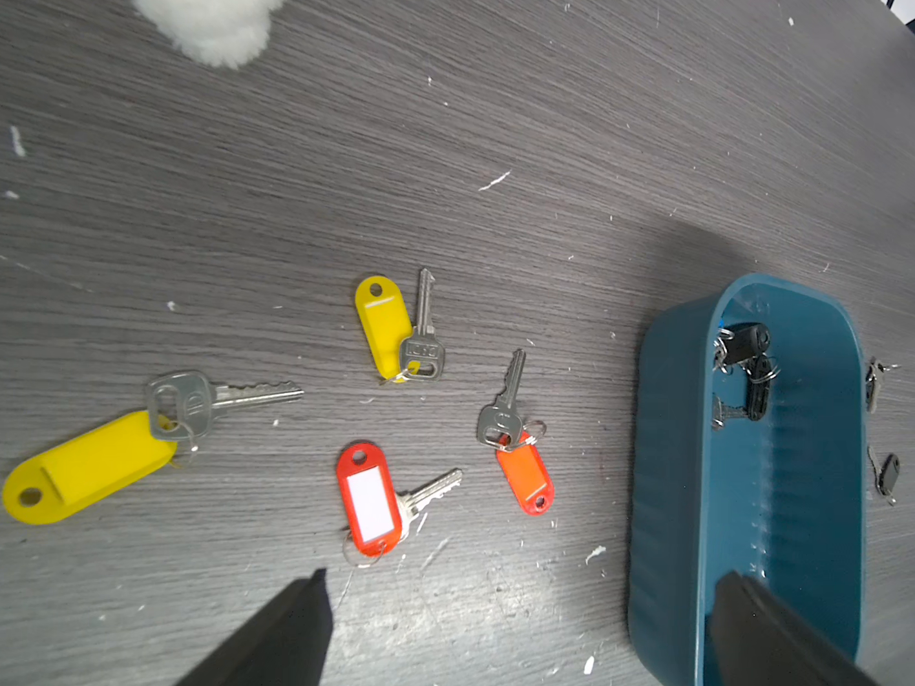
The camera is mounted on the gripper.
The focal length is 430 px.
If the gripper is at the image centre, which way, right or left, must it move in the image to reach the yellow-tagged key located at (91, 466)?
left
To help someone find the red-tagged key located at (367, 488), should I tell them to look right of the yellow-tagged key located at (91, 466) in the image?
yes
